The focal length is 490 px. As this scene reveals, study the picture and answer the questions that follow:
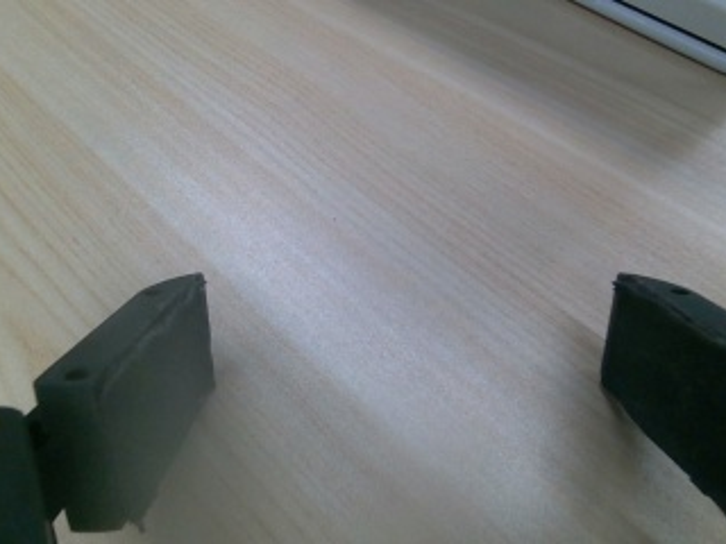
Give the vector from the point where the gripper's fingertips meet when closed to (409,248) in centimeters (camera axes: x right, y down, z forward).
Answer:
(0.2, -1.2, 0.6)

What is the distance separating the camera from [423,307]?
0.111 m

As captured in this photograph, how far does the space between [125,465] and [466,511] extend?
0.060 metres

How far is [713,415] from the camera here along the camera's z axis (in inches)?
2.61

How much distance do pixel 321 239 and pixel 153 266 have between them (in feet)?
0.132

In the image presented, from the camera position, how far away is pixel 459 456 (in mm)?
96

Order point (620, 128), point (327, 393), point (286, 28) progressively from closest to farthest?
1. point (327, 393)
2. point (620, 128)
3. point (286, 28)

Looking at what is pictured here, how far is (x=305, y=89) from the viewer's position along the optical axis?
144 millimetres

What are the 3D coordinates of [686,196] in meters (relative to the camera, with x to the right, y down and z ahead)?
(0.082, -0.019, 0.124)

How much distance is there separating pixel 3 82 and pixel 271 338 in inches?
4.75

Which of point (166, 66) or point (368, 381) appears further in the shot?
point (166, 66)

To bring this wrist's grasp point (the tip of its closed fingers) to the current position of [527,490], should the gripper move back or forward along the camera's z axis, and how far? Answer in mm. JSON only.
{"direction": "back", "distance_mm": 20}

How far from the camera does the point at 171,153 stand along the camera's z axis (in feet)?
0.437

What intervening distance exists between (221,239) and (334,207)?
29mm

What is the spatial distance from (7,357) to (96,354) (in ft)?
0.201

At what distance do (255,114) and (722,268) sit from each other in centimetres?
12.5

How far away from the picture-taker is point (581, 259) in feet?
0.380

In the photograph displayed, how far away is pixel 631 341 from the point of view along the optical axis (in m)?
0.082

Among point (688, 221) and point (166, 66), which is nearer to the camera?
point (688, 221)

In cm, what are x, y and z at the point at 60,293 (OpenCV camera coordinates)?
(-7.0, 0.5, 11.4)

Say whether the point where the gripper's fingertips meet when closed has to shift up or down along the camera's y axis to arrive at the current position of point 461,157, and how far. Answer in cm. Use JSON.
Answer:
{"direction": "up", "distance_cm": 3.7}

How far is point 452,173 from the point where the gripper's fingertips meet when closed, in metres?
0.039

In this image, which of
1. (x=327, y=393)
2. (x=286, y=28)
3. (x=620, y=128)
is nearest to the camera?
(x=327, y=393)

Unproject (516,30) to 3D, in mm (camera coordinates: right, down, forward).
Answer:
(48, -77, 155)

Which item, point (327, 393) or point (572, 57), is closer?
point (327, 393)

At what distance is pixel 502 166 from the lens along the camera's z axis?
0.129 meters

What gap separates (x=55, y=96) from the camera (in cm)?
14.5
